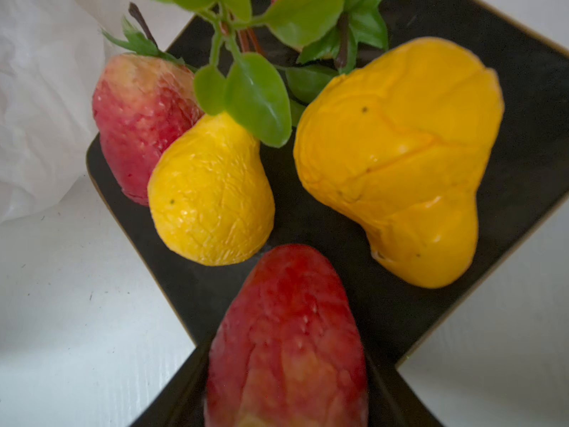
[request] how much deeper in the frame is the black tray seen at (547, 129) than the red strawberry seen at (286, 325)
[reply] 23 mm
[request] Answer this for the image: the larger yellow fruit seen at (403, 158) closer to the camera than the spot at pixel (144, 361)?
[reply] Yes
[request] Could you estimate how far the small yellow pear seen at (211, 192) is from the camera?
[reply] 88 mm
[request] How far off is the spot at pixel (253, 344) from whoever took this picture?
[reply] 69 mm
[request] farther from camera: the spot at pixel (428, 33) or the spot at pixel (234, 93)?
[reply] The spot at pixel (428, 33)
